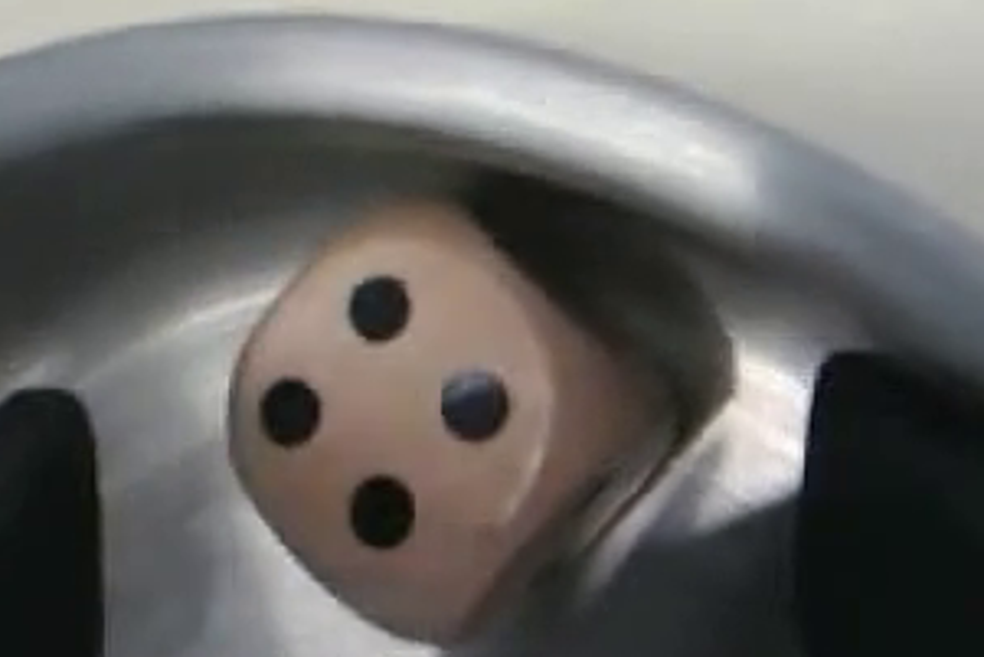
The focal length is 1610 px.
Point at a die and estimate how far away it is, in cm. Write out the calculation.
Position in the image: (436, 426)
Opposite edges: (305, 566), (544, 293)
Span in pixels = sqrt((544 - 305)^2 + (566 - 293)^2) = 363 px
Physical span ≈ 2.6 cm
Distance = focal length * physical span / span in pixels = 1610 * 2.6 / 363 = 11.5 cm
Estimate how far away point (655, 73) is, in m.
0.15
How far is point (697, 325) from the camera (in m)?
0.13
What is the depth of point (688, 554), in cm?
13.5
